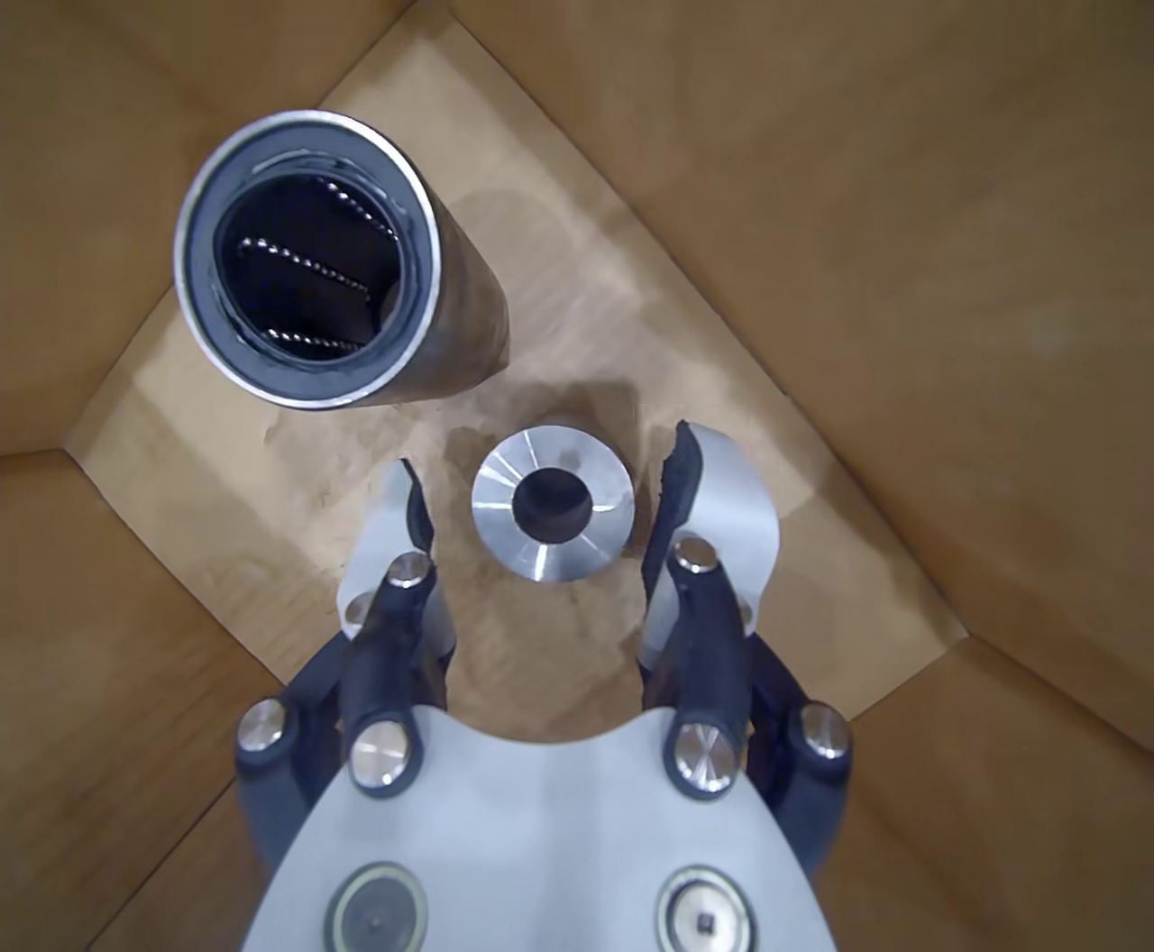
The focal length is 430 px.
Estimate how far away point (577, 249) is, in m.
0.134
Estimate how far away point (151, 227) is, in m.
0.123
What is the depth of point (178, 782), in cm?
12.1
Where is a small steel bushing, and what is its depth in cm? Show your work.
Position in the image: (552, 517)
Endpoints: (471, 503), (634, 503)
Apparent size = 634 - 471 = 163 px
True size ≈ 3.7 cm
Distance = focal length * true size / apparent size = 430 * 3.7 / 163 = 9.8 cm
